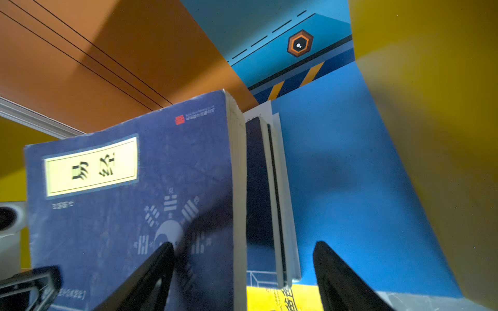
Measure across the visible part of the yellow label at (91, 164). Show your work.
Real size ≈ 3.0 cm
Edges: (88, 150), (96, 187)
Apparent size = √((96 − 88)² + (187 − 150)²) = 38 px
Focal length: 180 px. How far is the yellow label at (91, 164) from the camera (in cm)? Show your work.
Depth = focal length × real size ÷ apparent size = 180 × 3.0 ÷ 38 = 14.2 cm
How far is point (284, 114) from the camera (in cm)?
22.6
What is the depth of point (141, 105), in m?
0.485
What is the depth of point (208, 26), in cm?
30.5
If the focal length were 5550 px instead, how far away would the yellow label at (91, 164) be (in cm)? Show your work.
Depth = focal length × real size ÷ apparent size = 5550 × 3.0 ÷ 38 = 438.2 cm
